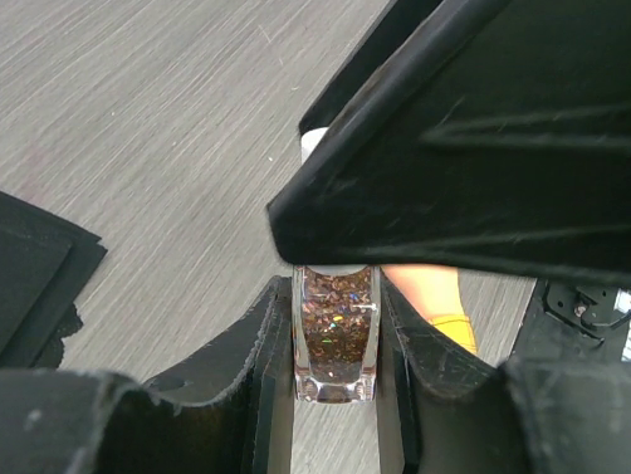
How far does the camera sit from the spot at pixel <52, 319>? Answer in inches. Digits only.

15.0

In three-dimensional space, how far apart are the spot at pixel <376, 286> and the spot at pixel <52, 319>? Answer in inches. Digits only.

13.7

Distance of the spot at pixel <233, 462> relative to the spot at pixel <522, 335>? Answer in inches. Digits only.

17.6

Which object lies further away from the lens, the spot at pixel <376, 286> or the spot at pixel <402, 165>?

spot at pixel <376, 286>

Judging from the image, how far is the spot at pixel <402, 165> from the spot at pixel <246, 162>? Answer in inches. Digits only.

16.2

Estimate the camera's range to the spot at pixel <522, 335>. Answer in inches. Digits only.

17.9

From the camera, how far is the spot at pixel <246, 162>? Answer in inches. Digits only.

18.8

